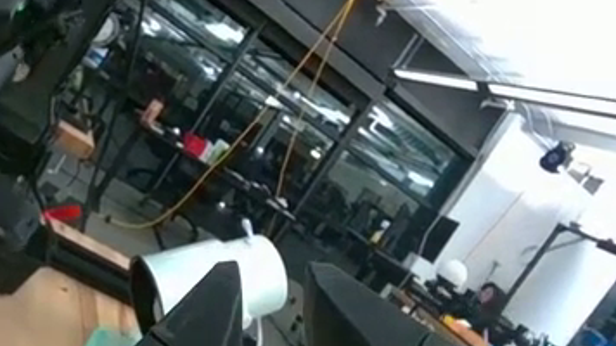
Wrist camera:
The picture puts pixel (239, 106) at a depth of 4.47 m.
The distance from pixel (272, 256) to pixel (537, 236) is 4.81 m.
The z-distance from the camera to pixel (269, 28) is 4.48 m.
